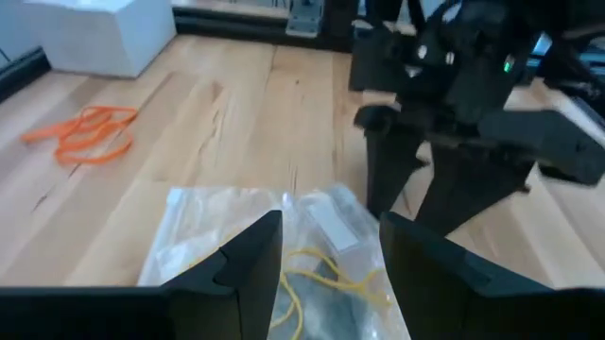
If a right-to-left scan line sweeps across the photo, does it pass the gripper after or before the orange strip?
before
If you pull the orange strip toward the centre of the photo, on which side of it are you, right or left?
right
